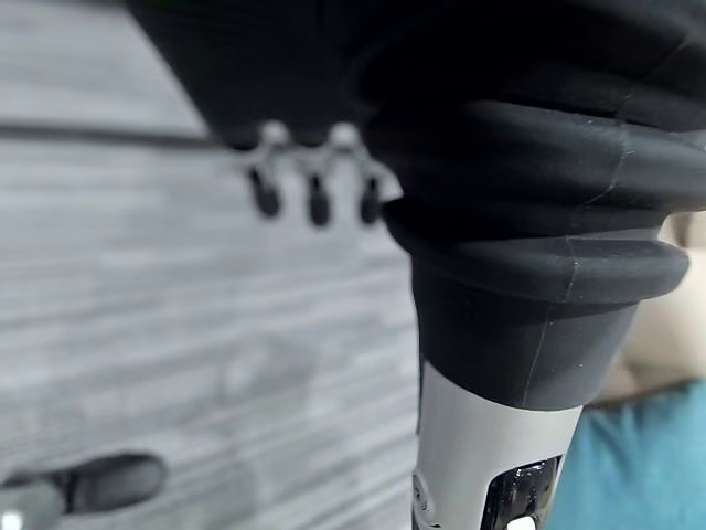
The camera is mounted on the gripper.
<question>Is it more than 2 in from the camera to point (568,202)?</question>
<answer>yes</answer>
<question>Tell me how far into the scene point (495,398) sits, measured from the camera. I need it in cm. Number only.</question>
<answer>9.6</answer>
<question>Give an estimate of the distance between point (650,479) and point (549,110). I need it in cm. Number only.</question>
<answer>63.5</answer>
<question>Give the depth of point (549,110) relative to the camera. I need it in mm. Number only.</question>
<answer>83</answer>
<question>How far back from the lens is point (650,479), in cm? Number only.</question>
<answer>49.0</answer>
